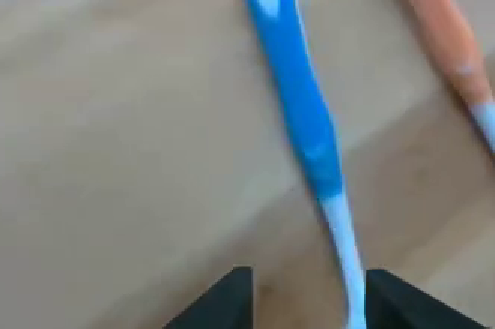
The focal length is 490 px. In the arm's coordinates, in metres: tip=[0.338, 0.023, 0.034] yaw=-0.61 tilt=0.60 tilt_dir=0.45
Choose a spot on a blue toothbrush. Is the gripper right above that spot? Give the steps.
Blue toothbrush: at (306, 159)
Where the gripper would land: (273, 292)
Gap right in the picture ≈ 0.008 m
Gap up in the picture ≈ 0.036 m
Picture right, in the arm's axes = (cos(yaw), sin(yaw)) = (cos(-0.61), sin(-0.61)) = (0.820, -0.573)
Picture up, in the arm's axes = (-sin(yaw), cos(yaw)) = (0.573, 0.820)
Move = gap right * picture right + gap up * picture up = 0.008 * (0.820, -0.573) + 0.036 * (0.573, 0.820) = (0.027, 0.025) m
Target = tip + move = (0.338, 0.023) + (0.027, 0.025) = (0.365, 0.048) m
Distance to move = sqrt(0.027^2 + 0.025^2) = 0.037 m
Lined up (within 0.02 m)? 0.037 >= 0.02, so no
